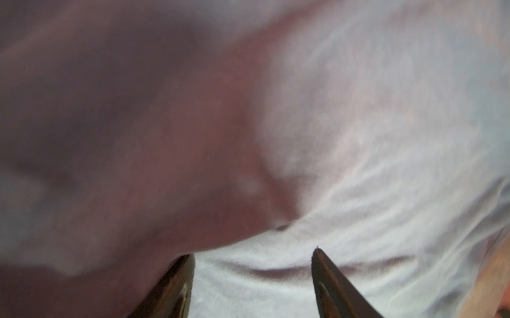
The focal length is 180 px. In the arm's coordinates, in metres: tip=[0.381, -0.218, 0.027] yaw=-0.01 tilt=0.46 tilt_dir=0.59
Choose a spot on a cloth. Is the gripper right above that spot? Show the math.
Cloth: pixel (268, 129)
Where the gripper would land: (245, 241)
Gap right in the image ≈ 0.014 m
Gap up in the image ≈ 0.062 m
Image right, in the arm's axes = (cos(yaw), sin(yaw)) = (cos(-0.01), sin(-0.01)) = (1.000, -0.010)
Image up, in the arm's axes = (-sin(yaw), cos(yaw)) = (0.010, 1.000)
Move = gap right × image right + gap up × image up = 0.014 × (1.000, -0.010) + 0.062 × (0.010, 1.000) = (0.015, 0.062) m
Goal = tip + move = (0.381, -0.218) + (0.015, 0.062) = (0.396, -0.156) m
Length of the move = √(0.015² + 0.062²) = 0.064 m
Lined up (within 0.02 m)? 0.064 ≥ 0.02, so no
